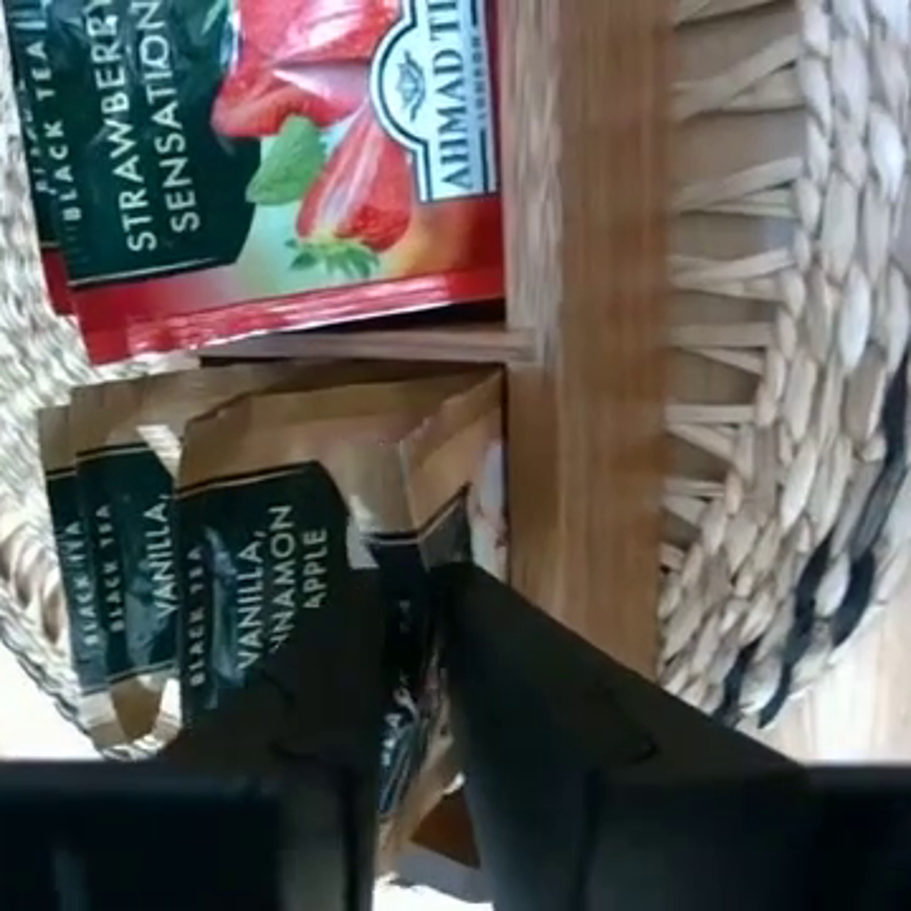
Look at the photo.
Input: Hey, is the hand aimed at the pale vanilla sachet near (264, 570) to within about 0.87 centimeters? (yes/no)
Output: no
